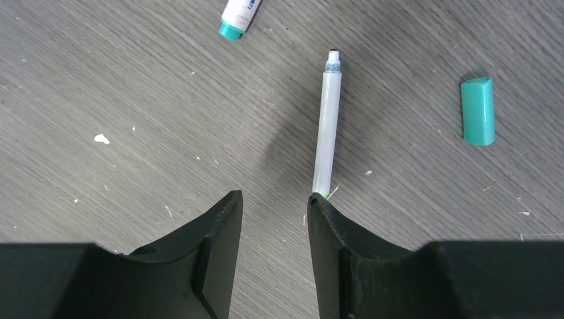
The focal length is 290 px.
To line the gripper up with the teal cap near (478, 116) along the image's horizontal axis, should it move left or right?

right

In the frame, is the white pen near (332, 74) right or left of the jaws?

right

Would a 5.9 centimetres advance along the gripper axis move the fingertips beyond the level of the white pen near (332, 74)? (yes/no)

Yes.

